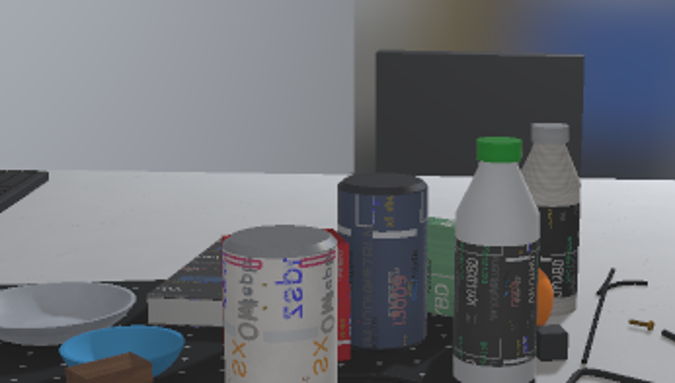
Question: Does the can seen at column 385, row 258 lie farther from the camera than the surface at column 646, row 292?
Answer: No

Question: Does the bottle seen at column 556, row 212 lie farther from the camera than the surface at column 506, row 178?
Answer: Yes

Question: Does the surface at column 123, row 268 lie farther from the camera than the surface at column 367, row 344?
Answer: Yes

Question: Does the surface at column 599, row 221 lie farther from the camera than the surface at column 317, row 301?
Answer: Yes

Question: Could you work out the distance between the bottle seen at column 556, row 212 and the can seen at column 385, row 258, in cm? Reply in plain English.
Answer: The bottle seen at column 556, row 212 and the can seen at column 385, row 258 are 16.8 centimetres apart.

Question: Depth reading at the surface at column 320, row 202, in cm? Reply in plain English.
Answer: The image puts the surface at column 320, row 202 at a depth of 137.1 centimetres.

